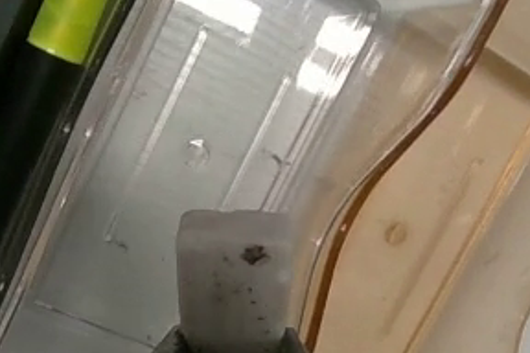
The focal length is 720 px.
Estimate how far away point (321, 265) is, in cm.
22.1
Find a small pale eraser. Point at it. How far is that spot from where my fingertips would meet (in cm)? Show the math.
Where the fingertips would meet: pixel (235, 345), depth ~ 14.9 cm
Small pale eraser: pixel (234, 258), depth ~ 13.3 cm
Forward = object depth - fingertip depth = 13.3 - 14.9 = -1.6 cm
Right of the fingertips ~ 0.1 cm
Down from the fingertips ~ -1.8 cm
Straight-line distance = sqrt(forward**2 + right**2 + down**2) = sqrt((-1.6)**2 + 0.1**2 + (-1.8)**2) = 2.4 cm
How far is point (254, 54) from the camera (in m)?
0.241
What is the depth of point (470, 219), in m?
0.279
